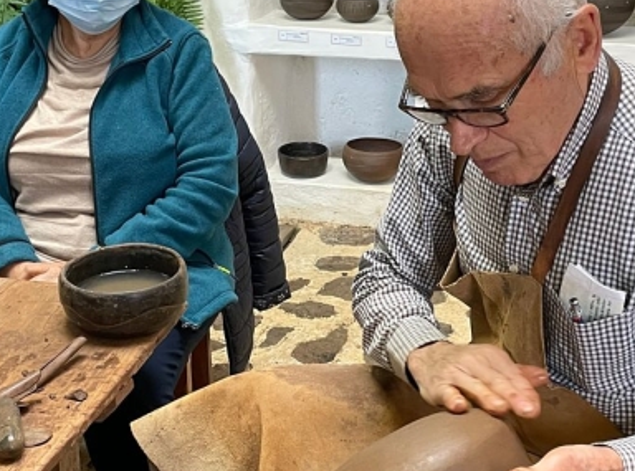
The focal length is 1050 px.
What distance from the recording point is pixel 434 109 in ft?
4.76

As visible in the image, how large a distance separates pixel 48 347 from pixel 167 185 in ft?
2.34

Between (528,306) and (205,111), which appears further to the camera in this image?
(205,111)

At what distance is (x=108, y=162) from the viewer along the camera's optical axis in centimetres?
238

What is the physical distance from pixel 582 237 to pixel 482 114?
26 cm

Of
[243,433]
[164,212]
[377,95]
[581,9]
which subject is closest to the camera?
[581,9]

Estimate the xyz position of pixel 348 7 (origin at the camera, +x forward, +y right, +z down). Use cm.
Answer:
(438, 13, -95)

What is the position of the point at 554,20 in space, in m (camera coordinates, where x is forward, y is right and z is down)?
(1.37, 0.31, -0.28)

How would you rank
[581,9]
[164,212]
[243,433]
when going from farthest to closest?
1. [164,212]
2. [243,433]
3. [581,9]

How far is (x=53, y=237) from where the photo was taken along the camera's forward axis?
2.44m

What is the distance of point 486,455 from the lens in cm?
133

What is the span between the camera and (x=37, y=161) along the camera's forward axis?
2427 mm

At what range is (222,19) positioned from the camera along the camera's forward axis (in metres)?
4.42

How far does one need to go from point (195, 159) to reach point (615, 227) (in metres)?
1.13

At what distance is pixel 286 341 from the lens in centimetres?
353

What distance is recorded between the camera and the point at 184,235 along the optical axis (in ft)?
7.60

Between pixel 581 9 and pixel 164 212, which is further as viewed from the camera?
pixel 164 212

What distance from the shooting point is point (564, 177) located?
1.53 m

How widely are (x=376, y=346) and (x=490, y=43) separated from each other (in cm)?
63

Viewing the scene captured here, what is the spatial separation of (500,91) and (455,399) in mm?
432

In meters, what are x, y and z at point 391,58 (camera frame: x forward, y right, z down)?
(4.34, 0.30, -0.73)

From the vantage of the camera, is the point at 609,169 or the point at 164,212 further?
the point at 164,212

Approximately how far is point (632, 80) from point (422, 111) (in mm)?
339
